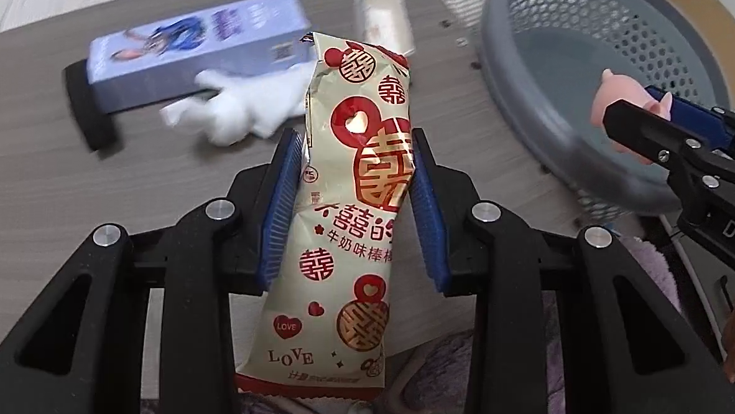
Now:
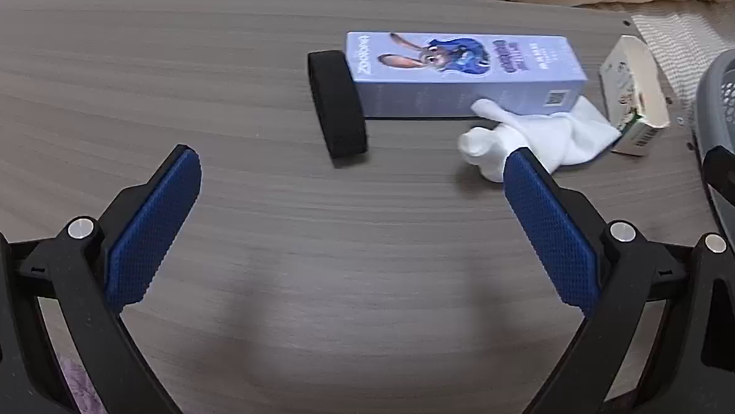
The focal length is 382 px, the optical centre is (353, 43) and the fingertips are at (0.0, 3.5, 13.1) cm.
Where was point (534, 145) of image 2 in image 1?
[249, 104]
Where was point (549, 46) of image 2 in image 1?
[271, 3]
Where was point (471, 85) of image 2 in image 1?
[186, 61]
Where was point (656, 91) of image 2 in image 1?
[400, 19]
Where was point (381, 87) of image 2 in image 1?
[114, 82]
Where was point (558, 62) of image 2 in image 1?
[278, 17]
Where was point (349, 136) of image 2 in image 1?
[92, 132]
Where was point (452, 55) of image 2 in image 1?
[171, 37]
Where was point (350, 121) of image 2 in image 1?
[89, 117]
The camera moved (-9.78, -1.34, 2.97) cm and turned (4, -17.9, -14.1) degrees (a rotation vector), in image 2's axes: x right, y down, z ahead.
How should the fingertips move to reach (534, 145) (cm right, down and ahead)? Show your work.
Match in image 1: (249, 104)
Lens distortion: too large to triangulate
Depth by eye ≈ 18.4 cm
Right of the camera ≈ 9.8 cm
Down from the camera ≈ 5.5 cm
From the fingertips = (right, down, depth) - fingertips = (9.8, 5.5, 18.4) - (0.0, 3.5, 13.1) = (9.8, 2.0, 5.3) cm
Would closing now pinch that exact spot? no
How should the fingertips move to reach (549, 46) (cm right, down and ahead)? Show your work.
Match in image 1: (271, 3)
Lens distortion: too large to triangulate
Depth by eye ≈ 22.6 cm
Right of the camera ≈ 12.8 cm
Down from the camera ≈ 0.2 cm
From the fingertips = (right, down, depth) - fingertips = (12.8, 0.2, 22.6) - (0.0, 3.5, 13.1) = (12.8, -3.3, 9.5) cm
Would closing now pinch that exact spot? no
